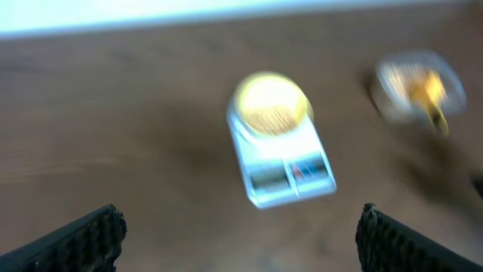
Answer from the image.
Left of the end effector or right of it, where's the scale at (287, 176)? Right
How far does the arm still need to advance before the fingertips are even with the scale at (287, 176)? 284 mm
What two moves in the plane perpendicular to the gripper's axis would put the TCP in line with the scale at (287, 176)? Right 77 mm / down 179 mm
